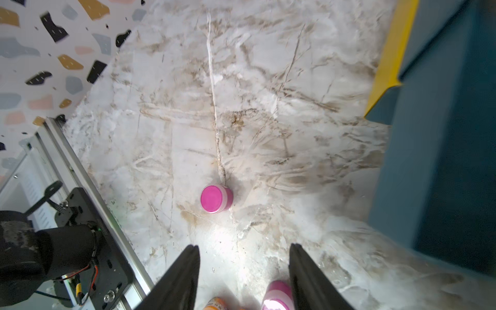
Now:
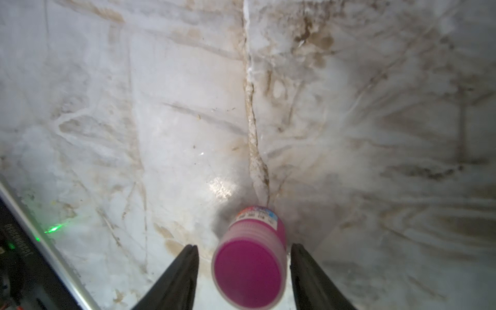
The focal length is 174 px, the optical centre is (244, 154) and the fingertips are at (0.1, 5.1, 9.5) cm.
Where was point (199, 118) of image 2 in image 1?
[198, 153]
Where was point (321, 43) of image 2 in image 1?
[240, 123]
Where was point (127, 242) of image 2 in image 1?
[162, 217]
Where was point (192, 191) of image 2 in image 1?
[194, 184]
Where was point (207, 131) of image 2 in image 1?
[201, 158]
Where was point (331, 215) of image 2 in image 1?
[249, 184]
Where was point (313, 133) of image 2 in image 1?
[240, 153]
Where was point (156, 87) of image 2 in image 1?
[182, 143]
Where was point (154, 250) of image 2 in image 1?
[175, 218]
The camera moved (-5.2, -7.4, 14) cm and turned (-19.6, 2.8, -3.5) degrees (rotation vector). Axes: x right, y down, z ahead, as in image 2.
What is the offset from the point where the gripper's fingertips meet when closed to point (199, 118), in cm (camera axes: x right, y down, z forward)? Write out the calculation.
Match in image 1: (198, 153)
Lens distortion: small
Without the rotation = (198, 153) rotated by (19.6, -2.8, 3.5) degrees = (187, 87)
Disparity in y = 87 - 118 = -31 px
Pixels from centre = 87 - 154 = -67 px
Depth = (focal length × move down - pixels from centre × move ahead) / disparity = (174 × (-7.4) - (-67) × 14) / (-31) = (-1287.6 - (-938)) / (-31) = -349.6 / (-31) = 11.3 cm
Right of the camera ≈ -3.0 cm
Down from the camera ≈ -2.2 cm
From the fingertips = (right, down, depth) - fingertips = (-3.0, -2.2, 11.3) - (0.1, 5.1, 9.5) = (-3.1, -7.3, 1.8) cm
Between the fingers? no
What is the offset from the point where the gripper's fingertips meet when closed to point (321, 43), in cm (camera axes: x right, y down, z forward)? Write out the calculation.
Match in image 1: (240, 123)
Lens distortion: small
Without the rotation = (240, 123) rotated by (19.6, -2.8, 3.5) degrees = (234, 54)
Disparity in x = 234 - 321 = -87 px
Pixels from centre = 234 - 244 = -10 px
Depth = (focal length × move right - pixels from centre × move ahead) / disparity = (174 × (-5.2) - (-10) × 14) / (-87) = (-904.8 - (-140)) / (-87) = -764.8 / (-87) = 8.8 cm
Right of the camera ≈ 3.9 cm
Down from the camera ≈ -5.2 cm
From the fingertips = (right, down, depth) - fingertips = (3.9, -5.2, 8.8) - (0.1, 5.1, 9.5) = (3.8, -10.3, -0.7) cm
Between the fingers? no
